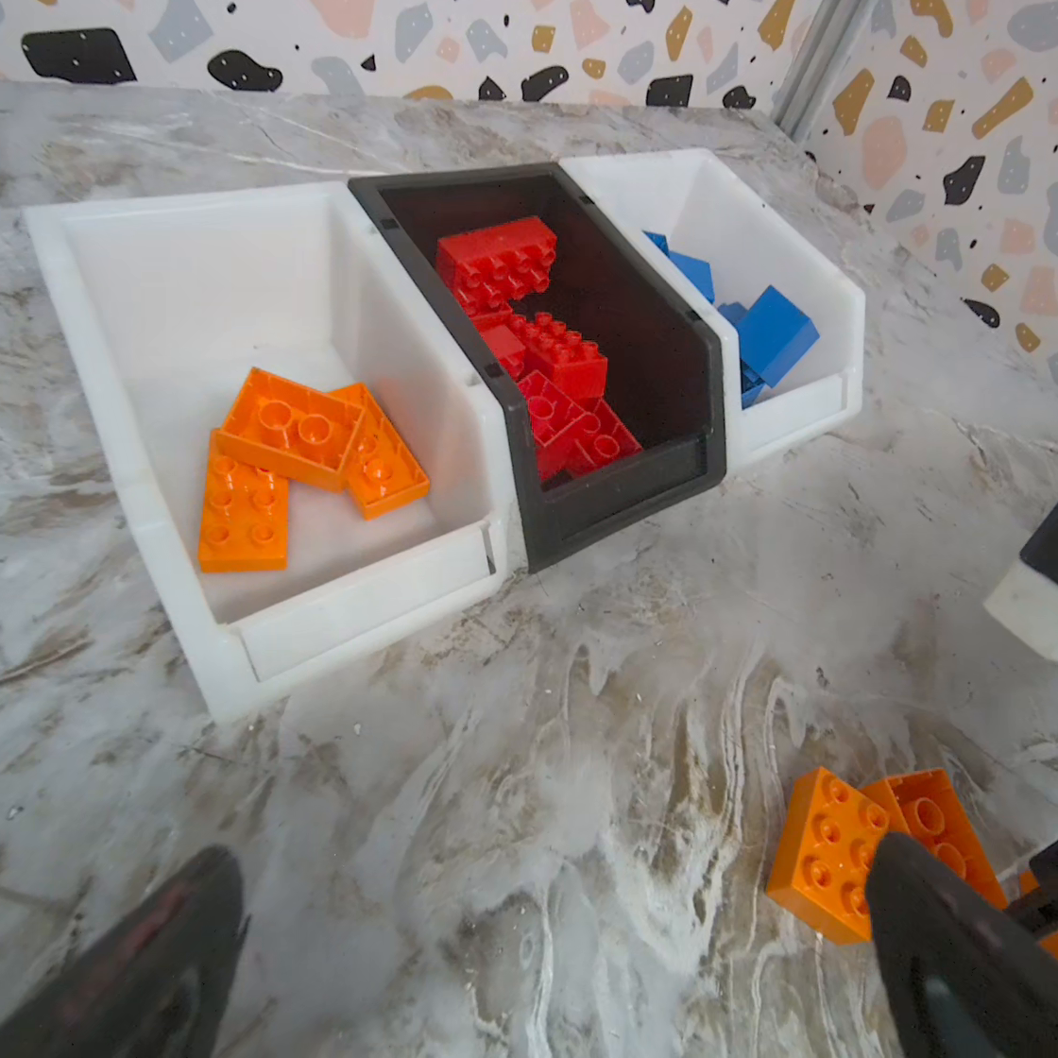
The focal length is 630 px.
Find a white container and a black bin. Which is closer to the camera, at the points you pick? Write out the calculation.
White container: at (196, 288), depth ≈ 27.3 cm
Black bin: at (610, 299), depth ≈ 32.8 cm
Comparison: 27.3 < 32.8
Closer to the camera: white container
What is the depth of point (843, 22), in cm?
64.7
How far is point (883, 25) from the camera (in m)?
0.635
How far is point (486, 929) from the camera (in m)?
0.212
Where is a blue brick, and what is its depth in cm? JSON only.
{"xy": [775, 328], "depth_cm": 35.6}
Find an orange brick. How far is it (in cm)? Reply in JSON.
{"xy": [246, 493], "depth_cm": 26.1}
